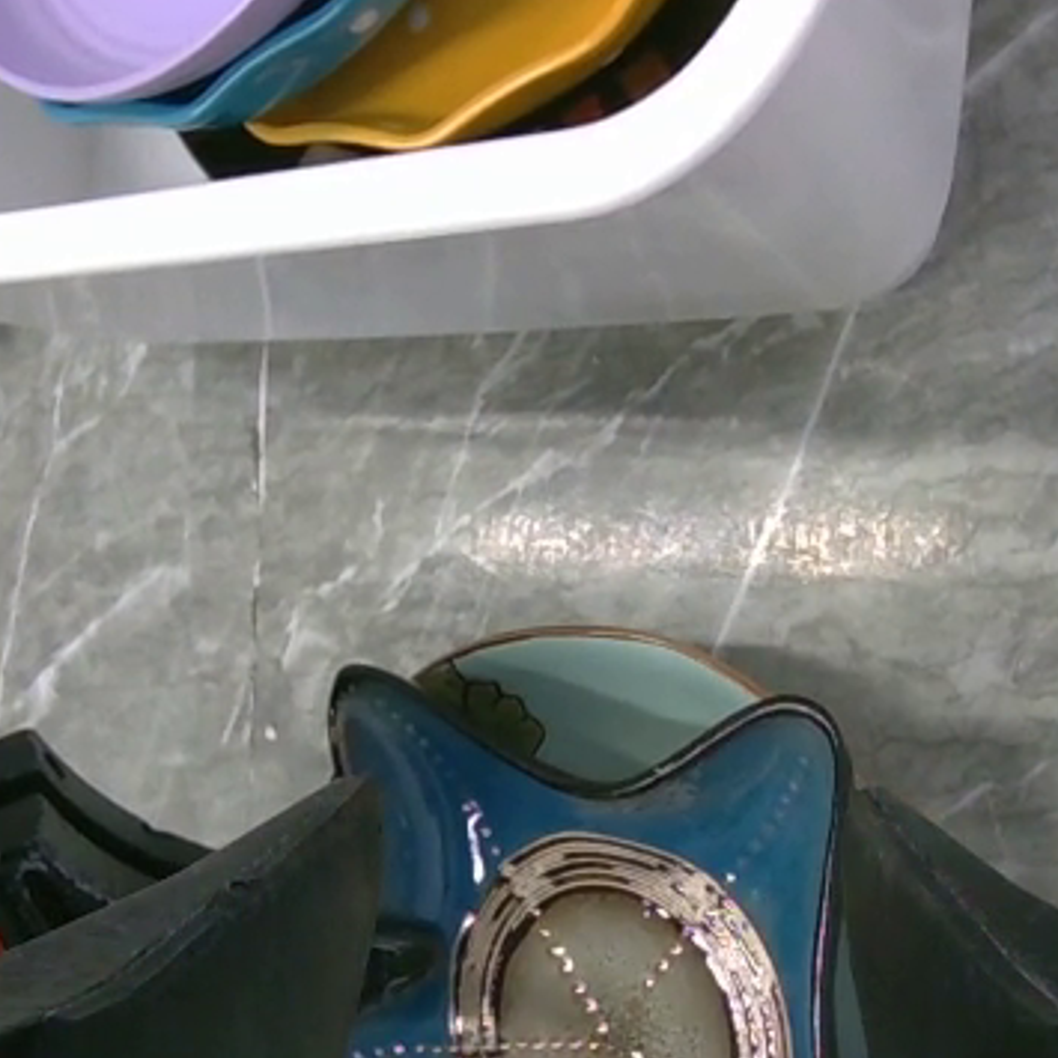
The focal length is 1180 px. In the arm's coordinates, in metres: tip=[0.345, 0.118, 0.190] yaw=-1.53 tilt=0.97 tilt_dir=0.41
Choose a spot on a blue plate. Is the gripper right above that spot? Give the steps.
Blue plate: at (254, 87)
Where the gripper would land: (948, 736)
Gap right in the image ≈ -0.135 m
Gap up in the image ≈ 0.155 m
Image right, in the arm's axes = (cos(yaw), sin(yaw)) = (cos(-1.53), sin(-1.53)) = (0.041, -0.999)
Image up, in the arm's axes = (-sin(yaw), cos(yaw)) = (0.999, 0.041)
Move = gap right × image right + gap up × image up = -0.135 × (0.041, -0.999) + 0.155 × (0.999, 0.041) = (0.149, 0.141) m
Target = tip + move = (0.345, 0.118) + (0.149, 0.141) = (0.494, 0.259) m
Length of the move = √(0.149² + 0.141²) = 0.205 m
Lined up (within 0.02 m)? 0.205 ≥ 0.02, so no
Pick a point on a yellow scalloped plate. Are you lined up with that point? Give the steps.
Yellow scalloped plate: at (499, 31)
Where the gripper would land: (948, 736)
Gap right in the image ≈ -0.092 m
Gap up in the image ≈ 0.176 m
Image right, in the arm's axes = (cos(yaw), sin(yaw)) = (cos(-1.53), sin(-1.53)) = (0.041, -0.999)
Image up, in the arm's axes = (-sin(yaw), cos(yaw)) = (0.999, 0.041)
Move = gap right × image right + gap up × image up = -0.092 × (0.041, -0.999) + 0.176 × (0.999, 0.041) = (0.172, 0.099) m
Target = tip + move = (0.345, 0.118) + (0.172, 0.099) = (0.517, 0.217) m
Length of the move = √(0.172² + 0.099²) = 0.198 m
Lined up (within 0.02 m)? 0.198 ≥ 0.02, so no
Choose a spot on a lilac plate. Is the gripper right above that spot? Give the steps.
Lilac plate: at (70, 28)
Where the gripper would land: (948, 736)
Gap right in the image ≈ -0.202 m
Gap up in the image ≈ 0.186 m
Image right, in the arm's axes = (cos(yaw), sin(yaw)) = (cos(-1.53), sin(-1.53)) = (0.041, -0.999)
Image up, in the arm's axes = (-sin(yaw), cos(yaw)) = (0.999, 0.041)
Move = gap right × image right + gap up × image up = -0.202 × (0.041, -0.999) + 0.186 × (0.999, 0.041) = (0.178, 0.209) m
Target = tip + move = (0.345, 0.118) + (0.178, 0.209) = (0.523, 0.327) m
Length of the move = √(0.178² + 0.209²) = 0.275 m
Lined up (within 0.02 m)? 0.275 ≥ 0.02, so no
